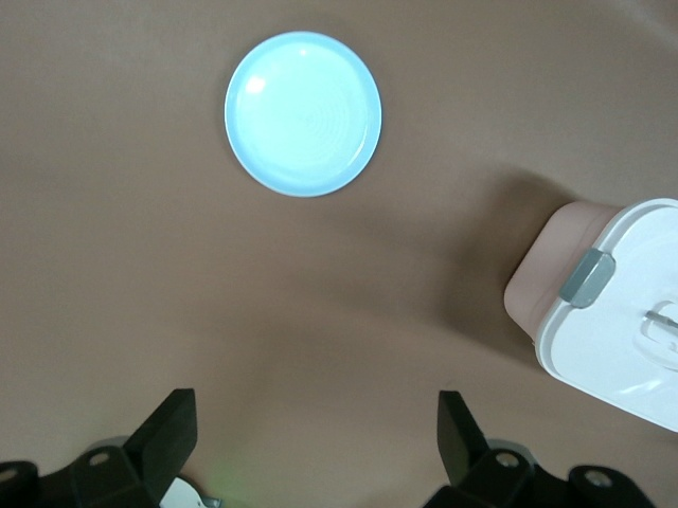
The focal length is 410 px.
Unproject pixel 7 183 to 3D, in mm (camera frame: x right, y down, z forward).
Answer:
(-397, -89, 483)

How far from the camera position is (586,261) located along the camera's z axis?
44.6cm

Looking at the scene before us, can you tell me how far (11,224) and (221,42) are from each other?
13.32 inches

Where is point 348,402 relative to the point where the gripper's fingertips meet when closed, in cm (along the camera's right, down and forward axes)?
(1.9, 16.3, 47.4)

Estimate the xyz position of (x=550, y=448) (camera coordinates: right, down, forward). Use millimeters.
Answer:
(369, 337, 723)

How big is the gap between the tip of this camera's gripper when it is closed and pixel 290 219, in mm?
397

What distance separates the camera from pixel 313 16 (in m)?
0.472

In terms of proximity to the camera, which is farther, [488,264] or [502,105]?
[488,264]

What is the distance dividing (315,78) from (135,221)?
0.285 meters

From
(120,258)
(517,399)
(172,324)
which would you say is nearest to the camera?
(120,258)

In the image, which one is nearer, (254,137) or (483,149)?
(254,137)

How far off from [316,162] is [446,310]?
0.289m

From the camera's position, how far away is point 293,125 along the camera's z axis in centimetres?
50.1

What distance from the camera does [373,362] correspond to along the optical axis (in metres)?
0.622

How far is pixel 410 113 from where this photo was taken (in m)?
0.519

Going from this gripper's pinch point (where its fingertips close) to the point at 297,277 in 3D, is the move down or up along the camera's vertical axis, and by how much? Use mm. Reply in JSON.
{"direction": "up", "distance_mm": 36}

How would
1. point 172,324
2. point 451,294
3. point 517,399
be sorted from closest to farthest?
point 172,324
point 451,294
point 517,399

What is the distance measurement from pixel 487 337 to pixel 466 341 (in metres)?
0.035

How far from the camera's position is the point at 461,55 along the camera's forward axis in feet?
1.659

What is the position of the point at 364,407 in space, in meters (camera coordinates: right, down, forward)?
(0.036, 0.236, 0.645)

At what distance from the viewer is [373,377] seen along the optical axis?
2.068 feet

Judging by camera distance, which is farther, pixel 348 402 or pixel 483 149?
pixel 348 402

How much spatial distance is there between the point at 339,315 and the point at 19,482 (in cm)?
50.3

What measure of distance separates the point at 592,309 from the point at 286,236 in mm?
376

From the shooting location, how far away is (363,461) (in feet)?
2.226

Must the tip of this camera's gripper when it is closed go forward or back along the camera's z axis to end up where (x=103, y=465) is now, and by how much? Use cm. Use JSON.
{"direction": "back", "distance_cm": 6.3}

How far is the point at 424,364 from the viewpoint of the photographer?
636 mm
